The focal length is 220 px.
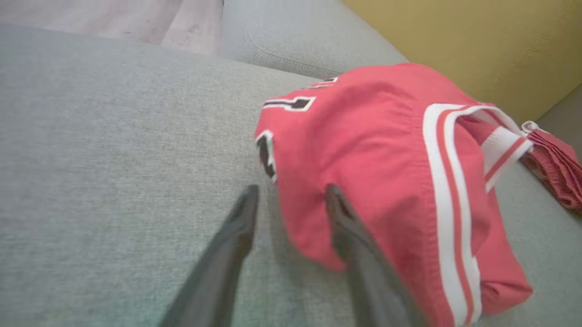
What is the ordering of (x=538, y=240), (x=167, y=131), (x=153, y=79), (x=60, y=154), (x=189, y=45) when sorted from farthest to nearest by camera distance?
(x=189, y=45) → (x=538, y=240) → (x=153, y=79) → (x=167, y=131) → (x=60, y=154)

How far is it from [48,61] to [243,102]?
0.514 feet

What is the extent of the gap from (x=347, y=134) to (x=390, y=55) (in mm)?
644

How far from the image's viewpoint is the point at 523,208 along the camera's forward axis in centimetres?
23.5

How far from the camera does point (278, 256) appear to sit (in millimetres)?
117

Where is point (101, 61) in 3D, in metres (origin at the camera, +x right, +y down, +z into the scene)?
(-0.166, -0.098, 0.185)

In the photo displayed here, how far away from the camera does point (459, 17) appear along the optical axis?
605mm

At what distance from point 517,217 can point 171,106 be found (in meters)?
0.343

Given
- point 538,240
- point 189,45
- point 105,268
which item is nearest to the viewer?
point 105,268

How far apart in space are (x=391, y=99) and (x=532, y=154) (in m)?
0.359

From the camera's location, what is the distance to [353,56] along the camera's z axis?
50.9 centimetres

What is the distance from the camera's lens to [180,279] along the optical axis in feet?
0.321

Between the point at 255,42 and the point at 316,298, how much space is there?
477mm

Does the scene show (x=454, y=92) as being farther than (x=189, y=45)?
No

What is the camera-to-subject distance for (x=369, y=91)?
0.395 ft

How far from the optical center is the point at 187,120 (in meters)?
0.162

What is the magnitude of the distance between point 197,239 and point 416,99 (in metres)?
0.141

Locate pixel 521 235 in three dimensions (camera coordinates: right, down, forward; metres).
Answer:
(0.218, 0.060, 0.199)

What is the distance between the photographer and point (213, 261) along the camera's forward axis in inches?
2.65

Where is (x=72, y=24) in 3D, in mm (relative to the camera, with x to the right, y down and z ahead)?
(-940, -641, 885)

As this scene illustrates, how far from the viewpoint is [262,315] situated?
3.89 inches

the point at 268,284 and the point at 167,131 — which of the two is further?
the point at 167,131

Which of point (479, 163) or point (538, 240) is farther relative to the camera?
point (538, 240)
